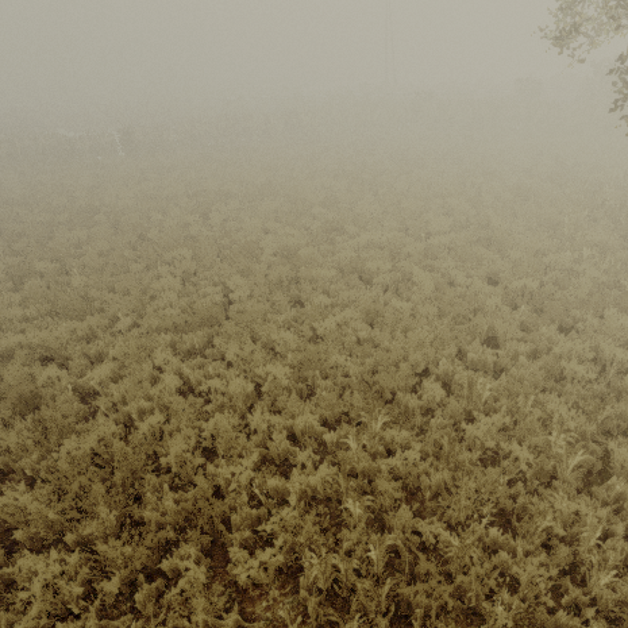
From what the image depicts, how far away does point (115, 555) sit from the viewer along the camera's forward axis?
4.78 metres

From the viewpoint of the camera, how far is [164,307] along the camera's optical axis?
10.3 meters

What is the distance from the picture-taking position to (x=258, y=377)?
7875 millimetres

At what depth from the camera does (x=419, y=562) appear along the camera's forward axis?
4340mm

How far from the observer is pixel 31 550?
5.46m

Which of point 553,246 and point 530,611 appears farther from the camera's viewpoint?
point 553,246

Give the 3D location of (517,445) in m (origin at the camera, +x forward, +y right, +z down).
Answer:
(5.43, 2.74, 1.76)

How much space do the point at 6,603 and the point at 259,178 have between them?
17.2 meters

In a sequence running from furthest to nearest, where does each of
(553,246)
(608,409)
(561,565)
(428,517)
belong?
(553,246) → (608,409) → (428,517) → (561,565)

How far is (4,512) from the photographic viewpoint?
553 centimetres

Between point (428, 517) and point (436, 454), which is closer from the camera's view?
point (428, 517)

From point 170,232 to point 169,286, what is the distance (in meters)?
4.09

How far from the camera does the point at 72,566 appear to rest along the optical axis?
482cm

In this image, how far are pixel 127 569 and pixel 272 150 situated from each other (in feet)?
77.2

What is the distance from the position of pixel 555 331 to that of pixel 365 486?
5.03 m

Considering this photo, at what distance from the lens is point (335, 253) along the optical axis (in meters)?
12.6

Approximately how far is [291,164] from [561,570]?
68.0ft

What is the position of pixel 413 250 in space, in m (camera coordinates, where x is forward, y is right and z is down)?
(11.21, 2.62, -1.60)

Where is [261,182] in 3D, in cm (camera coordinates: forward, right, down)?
(1961, -218, -555)

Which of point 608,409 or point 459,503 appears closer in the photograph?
point 459,503

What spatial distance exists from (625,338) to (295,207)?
10.8 metres

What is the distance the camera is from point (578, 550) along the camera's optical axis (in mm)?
4232

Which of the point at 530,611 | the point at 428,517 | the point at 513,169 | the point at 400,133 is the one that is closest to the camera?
the point at 530,611
